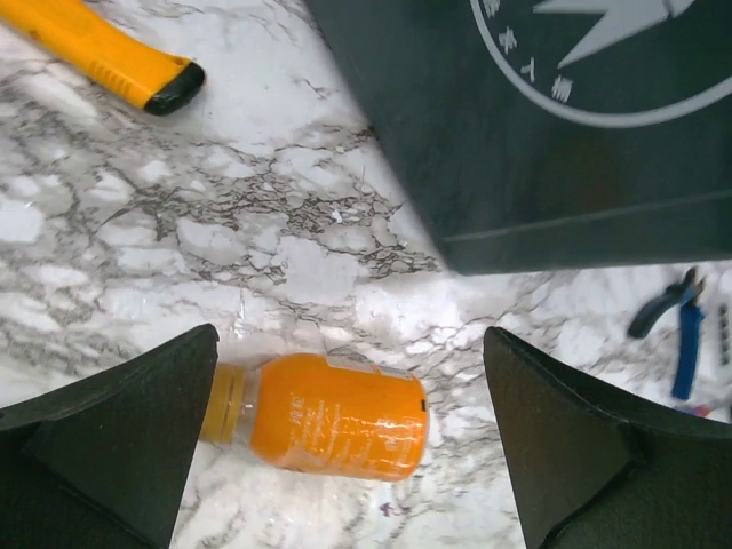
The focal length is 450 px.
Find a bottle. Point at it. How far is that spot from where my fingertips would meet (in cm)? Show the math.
Where the fingertips would meet: at (349, 337), depth ≈ 14.9 cm
Bottle: at (321, 414), depth ≈ 21.8 cm
Forward = object depth - fingertip depth = 21.8 - 14.9 = 6.9 cm
Right of the fingertips ≈ -1.7 cm
Down from the fingertips ≈ 4.7 cm
Straight-line distance = √(forward² + right² + down²) = √(6.9² + (-1.7)² + 4.7²) = 8.5 cm
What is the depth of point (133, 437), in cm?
9.7
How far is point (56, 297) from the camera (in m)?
0.217
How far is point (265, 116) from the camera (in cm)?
28.2
